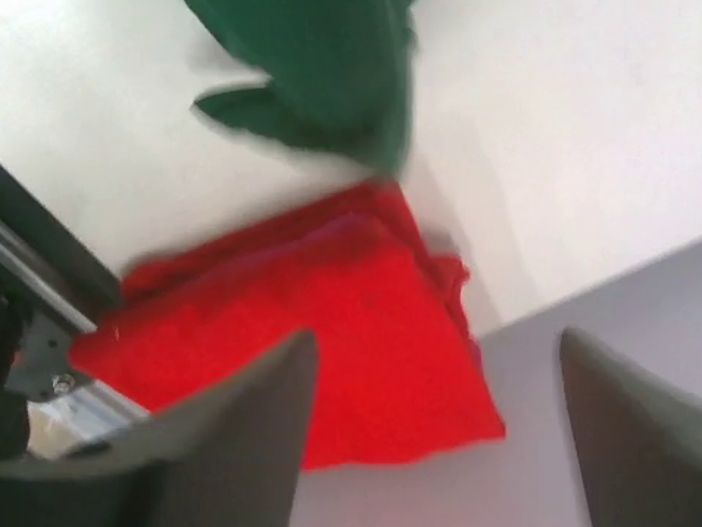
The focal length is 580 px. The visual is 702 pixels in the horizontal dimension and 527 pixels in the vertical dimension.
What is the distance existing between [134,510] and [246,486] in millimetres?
36

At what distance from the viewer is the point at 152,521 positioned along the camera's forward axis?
6.6cm

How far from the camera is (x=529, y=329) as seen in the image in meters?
0.501

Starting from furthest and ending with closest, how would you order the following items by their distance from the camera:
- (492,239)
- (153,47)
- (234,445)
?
(492,239), (153,47), (234,445)

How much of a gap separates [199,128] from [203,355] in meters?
0.148

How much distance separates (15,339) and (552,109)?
0.389 meters

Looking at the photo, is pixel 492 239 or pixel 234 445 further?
pixel 492 239

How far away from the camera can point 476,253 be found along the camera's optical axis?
43.0 cm

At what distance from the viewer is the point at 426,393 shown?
40.0cm

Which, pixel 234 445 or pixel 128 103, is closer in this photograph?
pixel 234 445

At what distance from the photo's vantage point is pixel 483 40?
12.67 inches

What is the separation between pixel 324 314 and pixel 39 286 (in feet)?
0.662

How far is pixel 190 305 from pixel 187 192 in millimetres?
75

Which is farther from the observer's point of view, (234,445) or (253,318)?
(253,318)

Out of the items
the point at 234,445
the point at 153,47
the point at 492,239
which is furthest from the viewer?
the point at 492,239

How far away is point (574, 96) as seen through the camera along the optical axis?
354 millimetres

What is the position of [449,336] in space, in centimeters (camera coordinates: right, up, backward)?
(6.6, -5.0, -36.0)

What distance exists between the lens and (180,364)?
0.376m

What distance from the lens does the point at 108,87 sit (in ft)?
1.018

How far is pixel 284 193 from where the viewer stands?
0.388 m

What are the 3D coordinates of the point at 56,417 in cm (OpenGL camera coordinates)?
(-25.0, -13.1, -47.2)

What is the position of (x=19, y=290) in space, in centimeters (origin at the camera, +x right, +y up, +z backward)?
(-22.3, -1.9, -37.7)

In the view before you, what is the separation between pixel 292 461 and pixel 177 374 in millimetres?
280
